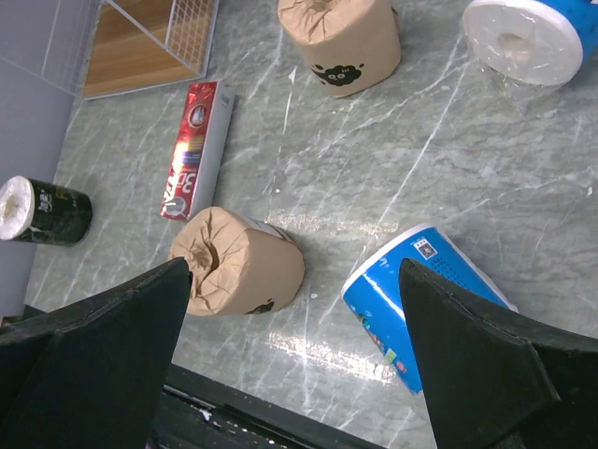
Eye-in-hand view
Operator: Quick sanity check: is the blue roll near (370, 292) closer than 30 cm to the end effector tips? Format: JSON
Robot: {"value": true}
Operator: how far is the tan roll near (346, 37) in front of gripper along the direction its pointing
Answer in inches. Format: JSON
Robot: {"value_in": 11.2}
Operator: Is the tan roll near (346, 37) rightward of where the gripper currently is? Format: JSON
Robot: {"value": true}
